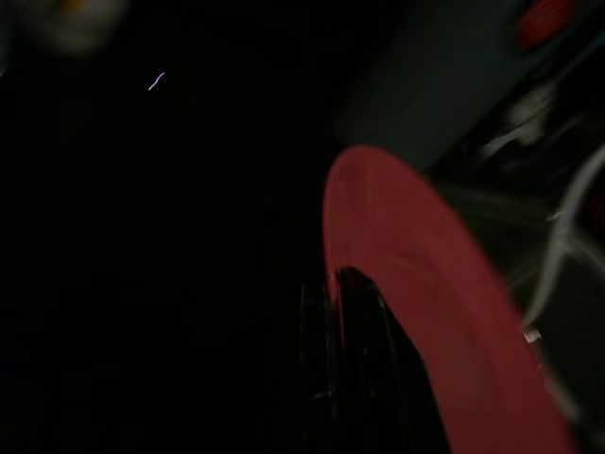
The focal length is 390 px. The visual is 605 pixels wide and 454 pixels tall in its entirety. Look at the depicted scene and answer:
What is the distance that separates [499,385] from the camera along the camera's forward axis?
0.196 metres

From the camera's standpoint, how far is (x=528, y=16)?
25.9 centimetres

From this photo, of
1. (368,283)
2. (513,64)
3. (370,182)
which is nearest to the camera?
(368,283)

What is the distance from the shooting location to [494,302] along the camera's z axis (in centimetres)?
22.0

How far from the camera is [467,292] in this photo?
0.218 m

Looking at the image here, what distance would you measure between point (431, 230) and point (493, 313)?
6.1 centimetres

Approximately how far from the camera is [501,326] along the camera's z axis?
214 millimetres

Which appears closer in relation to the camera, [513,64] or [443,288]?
[443,288]

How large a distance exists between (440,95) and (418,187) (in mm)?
132

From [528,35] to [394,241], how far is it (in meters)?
0.193

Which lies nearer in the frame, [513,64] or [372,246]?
[372,246]

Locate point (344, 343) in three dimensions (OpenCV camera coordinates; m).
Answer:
(0.008, 0.024, 0.078)

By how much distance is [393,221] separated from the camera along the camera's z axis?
193mm

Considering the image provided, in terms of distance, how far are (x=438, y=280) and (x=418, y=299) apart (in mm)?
24

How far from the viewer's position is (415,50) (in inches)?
11.98

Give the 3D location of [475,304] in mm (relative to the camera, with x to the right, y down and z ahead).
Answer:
(96, 46, 218)

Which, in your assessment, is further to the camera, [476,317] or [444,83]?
[444,83]

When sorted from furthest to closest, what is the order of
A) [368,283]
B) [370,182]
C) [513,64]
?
[513,64] > [370,182] > [368,283]

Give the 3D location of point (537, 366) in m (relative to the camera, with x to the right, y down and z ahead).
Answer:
(0.125, 0.078, 0.207)

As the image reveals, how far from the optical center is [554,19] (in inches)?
10.22

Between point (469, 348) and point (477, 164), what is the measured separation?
34.6 cm

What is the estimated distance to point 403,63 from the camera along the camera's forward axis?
1.032ft

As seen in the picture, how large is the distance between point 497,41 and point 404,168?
0.149 m
